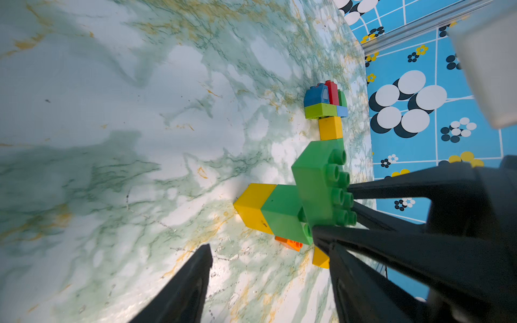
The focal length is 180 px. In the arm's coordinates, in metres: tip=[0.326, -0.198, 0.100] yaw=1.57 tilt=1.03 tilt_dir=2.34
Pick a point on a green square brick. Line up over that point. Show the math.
Green square brick: at (282, 210)
Spot straight below the gripper: (187, 229)
Offset right in the image ~ 0.047 m
Offset up in the image ~ 0.015 m
Image right, in the arm's axes = (cos(yaw), sin(yaw)) = (cos(1.57), sin(1.57)) = (0.001, 1.000)
Image up, in the arm's axes = (-sin(yaw), cos(yaw)) = (-1.000, 0.001)
Move = offset right * image right + offset up * image up = 0.047 * (0.001, 1.000) + 0.015 * (-1.000, 0.001) = (-0.015, 0.047) m
Goal = tip + move = (0.326, -0.198) + (-0.015, 0.047) = (0.311, -0.151) m
Length of the move = sqrt((-0.015)**2 + 0.047**2) = 0.049 m
Lined up before moving (within 0.02 m)? 0.049 >= 0.02, so no
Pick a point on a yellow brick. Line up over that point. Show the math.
Yellow brick: at (250, 202)
Spot straight below the gripper: (187, 229)
Offset right in the image ~ 0.049 m
Offset up in the image ~ 0.019 m
Image right, in the arm's axes = (cos(yaw), sin(yaw)) = (cos(1.57), sin(1.57)) = (0.001, 1.000)
Image up, in the arm's axes = (-sin(yaw), cos(yaw)) = (-1.000, 0.001)
Move = offset right * image right + offset up * image up = 0.049 * (0.001, 1.000) + 0.019 * (-1.000, 0.001) = (-0.019, 0.049) m
Goal = tip + move = (0.326, -0.198) + (-0.019, 0.049) = (0.307, -0.149) m
Length of the move = sqrt((-0.019)**2 + 0.049**2) = 0.053 m
Lined up before moving (within 0.02 m)? 0.053 >= 0.02, so no
